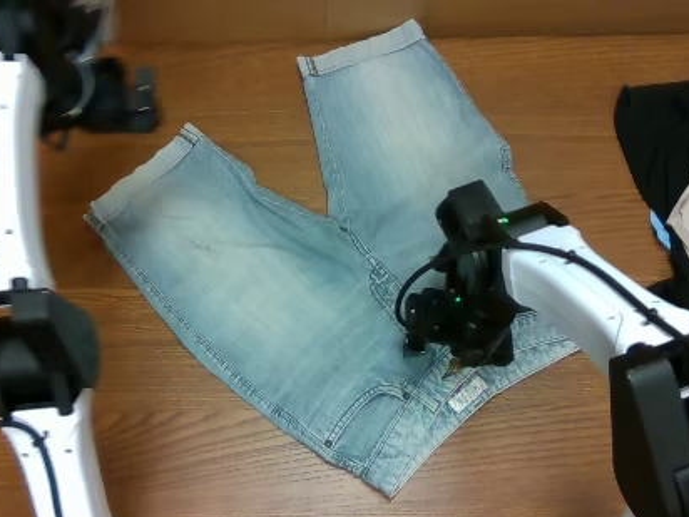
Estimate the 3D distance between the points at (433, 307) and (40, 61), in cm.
44.8
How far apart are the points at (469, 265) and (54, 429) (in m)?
0.376
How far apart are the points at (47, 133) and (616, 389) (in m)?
0.603
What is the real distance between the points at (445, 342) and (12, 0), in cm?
50.2
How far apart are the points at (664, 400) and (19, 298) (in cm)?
42.3
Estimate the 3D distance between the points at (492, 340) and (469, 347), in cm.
3.0
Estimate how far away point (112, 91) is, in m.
0.729
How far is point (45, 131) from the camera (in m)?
0.783
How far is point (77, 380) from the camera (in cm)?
58.0
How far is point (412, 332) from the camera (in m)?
0.818
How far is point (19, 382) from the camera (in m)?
0.577
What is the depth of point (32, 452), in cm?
60.5
